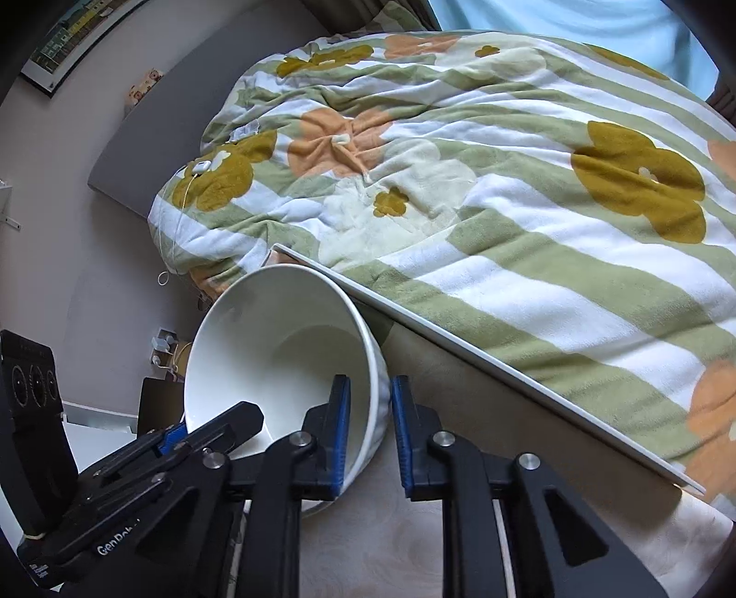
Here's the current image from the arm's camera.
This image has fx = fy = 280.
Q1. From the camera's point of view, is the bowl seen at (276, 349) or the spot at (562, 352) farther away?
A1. The spot at (562, 352) is the more distant one.

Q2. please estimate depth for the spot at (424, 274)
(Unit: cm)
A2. Looks like 36.7 centimetres.

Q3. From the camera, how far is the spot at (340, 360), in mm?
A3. Maybe 152 millimetres.

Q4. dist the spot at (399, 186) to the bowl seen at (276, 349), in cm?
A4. 38.3 centimetres or so.

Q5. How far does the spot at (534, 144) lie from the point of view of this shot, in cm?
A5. About 34.6 centimetres.

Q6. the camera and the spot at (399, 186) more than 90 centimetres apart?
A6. no

